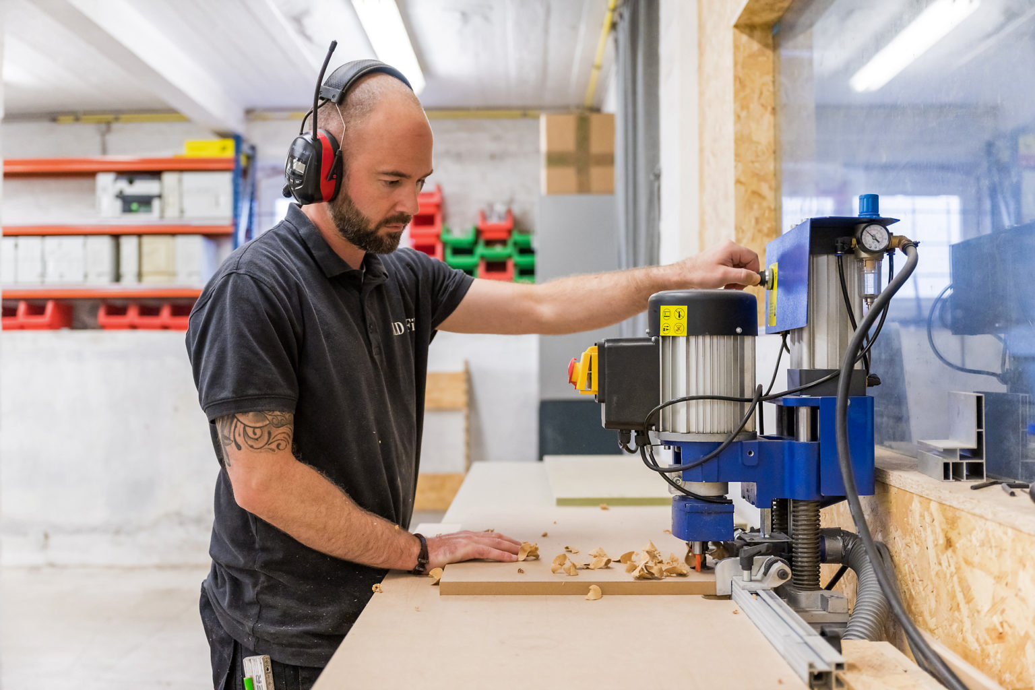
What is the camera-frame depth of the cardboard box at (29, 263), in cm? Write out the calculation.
Edges: (29, 236), (27, 284)
True size across the view ≈ 36.1 cm
Size in the image = √((29 − 27)² + (284 − 236)²) = 48 px
Focal length ≈ 700 px
Depth = focal length × true size / size in the image = 700 × 36.1 / 48 = 526.5 cm
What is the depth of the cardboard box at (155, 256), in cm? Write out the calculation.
Edges: (156, 235), (156, 283)
True size across the view ≈ 36.7 cm
Size in the image = 283 − 235 = 48 px
Depth = focal length × true size / size in the image = 700 × 36.7 / 48 = 535.2 cm
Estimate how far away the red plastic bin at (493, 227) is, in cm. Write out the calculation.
Edges: (477, 225), (513, 225)
True size across the view ≈ 28.0 cm
Size in the image = 513 − 477 = 36 px
Depth = focal length × true size / size in the image = 700 × 28.0 / 36 = 544.4 cm
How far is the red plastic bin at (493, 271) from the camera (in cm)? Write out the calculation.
Edges: (477, 269), (514, 269)
True size across the view ≈ 28.3 cm
Size in the image = 514 − 477 = 37 px
Depth = focal length × true size / size in the image = 700 × 28.3 / 37 = 535.4 cm
